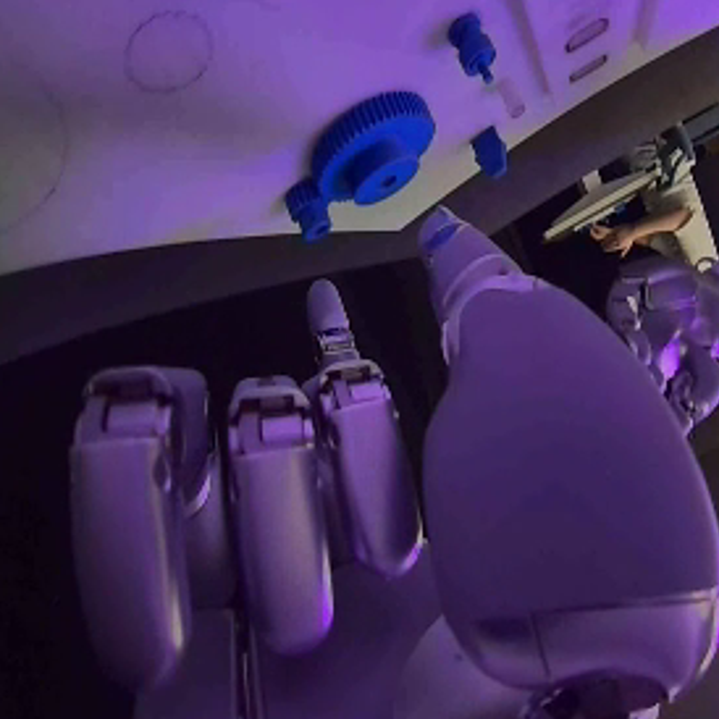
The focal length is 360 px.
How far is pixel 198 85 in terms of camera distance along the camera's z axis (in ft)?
0.283

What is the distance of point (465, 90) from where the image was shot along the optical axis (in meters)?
0.146

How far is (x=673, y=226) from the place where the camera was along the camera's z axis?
124.1 cm

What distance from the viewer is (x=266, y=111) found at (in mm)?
111

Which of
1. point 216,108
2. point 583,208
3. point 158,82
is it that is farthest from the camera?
point 583,208

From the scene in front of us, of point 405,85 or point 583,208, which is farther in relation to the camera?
point 583,208

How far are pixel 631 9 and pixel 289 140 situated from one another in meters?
0.164

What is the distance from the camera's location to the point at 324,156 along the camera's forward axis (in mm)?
140

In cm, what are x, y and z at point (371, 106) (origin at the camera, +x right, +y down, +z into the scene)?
(0.2, -8.1, 12.7)

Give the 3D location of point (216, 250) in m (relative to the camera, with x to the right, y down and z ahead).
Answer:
(-0.087, -0.051, 0.202)

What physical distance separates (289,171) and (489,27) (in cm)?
9.9

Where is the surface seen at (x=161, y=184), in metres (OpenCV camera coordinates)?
(-0.076, -0.050, 0.118)

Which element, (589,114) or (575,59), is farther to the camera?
(589,114)

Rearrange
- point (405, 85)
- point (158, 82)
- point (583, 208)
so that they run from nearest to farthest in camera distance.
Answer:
1. point (158, 82)
2. point (405, 85)
3. point (583, 208)

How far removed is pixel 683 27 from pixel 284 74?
0.767 feet

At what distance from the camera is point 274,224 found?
0.197 meters

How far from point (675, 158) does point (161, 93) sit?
1576mm

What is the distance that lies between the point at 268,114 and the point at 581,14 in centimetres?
12.9

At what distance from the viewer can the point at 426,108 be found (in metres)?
0.137

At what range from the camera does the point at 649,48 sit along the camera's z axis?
0.135 metres

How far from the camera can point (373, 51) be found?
104 mm

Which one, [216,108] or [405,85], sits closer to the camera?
[216,108]
